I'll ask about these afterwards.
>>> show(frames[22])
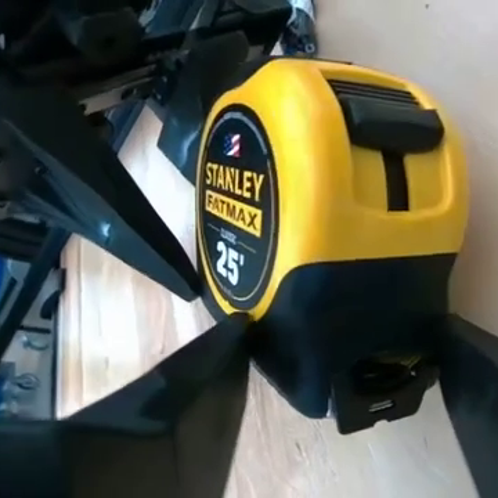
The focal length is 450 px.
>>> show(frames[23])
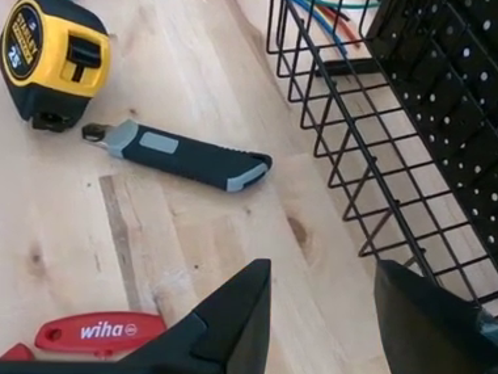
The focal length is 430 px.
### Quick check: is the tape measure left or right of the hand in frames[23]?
left

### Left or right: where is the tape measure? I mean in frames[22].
right

